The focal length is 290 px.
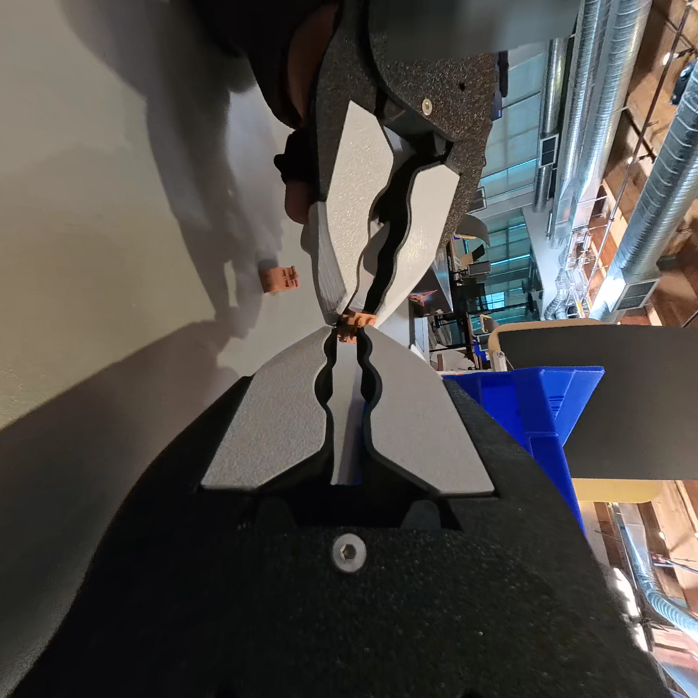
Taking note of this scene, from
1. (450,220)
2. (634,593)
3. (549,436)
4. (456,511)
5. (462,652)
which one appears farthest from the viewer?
(634,593)

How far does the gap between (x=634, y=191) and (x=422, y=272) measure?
20.998 ft

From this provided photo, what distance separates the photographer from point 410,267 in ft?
0.493

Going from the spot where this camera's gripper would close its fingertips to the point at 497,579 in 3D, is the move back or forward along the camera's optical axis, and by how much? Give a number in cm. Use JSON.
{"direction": "back", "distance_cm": 9.7}

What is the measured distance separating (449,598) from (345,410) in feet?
0.843

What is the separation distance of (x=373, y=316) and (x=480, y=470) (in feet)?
0.308

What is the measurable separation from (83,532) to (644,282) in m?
4.966

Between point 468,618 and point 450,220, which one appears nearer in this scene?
point 468,618

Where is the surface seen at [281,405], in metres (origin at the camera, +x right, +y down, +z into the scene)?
(-0.019, 0.016, 0.084)

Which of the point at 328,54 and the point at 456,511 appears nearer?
the point at 456,511

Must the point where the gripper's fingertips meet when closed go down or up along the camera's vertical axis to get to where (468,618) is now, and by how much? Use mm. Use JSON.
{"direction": "down", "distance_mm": 48}

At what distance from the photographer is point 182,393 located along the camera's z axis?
14.5cm

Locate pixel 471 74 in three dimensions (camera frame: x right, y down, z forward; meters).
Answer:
(0.056, -0.126, 0.135)

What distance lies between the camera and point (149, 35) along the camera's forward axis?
0.158 meters

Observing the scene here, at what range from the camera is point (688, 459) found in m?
0.506

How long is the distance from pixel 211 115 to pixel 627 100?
6360 millimetres

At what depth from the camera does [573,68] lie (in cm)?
436.4

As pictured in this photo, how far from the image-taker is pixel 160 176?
0.152 metres

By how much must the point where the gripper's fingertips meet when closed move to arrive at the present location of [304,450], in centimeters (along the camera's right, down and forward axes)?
(-1.0, 3.3, -7.3)

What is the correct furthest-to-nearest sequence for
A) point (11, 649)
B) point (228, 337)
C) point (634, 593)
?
point (634, 593)
point (228, 337)
point (11, 649)

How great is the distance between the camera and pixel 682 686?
3.397 m

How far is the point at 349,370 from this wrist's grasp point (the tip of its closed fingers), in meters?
0.180

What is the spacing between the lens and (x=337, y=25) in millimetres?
113

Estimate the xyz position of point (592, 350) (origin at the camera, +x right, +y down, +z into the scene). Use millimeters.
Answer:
(482, 3, 579)

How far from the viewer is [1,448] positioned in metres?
0.090

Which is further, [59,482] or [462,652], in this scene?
[59,482]

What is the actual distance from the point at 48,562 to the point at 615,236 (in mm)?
6648
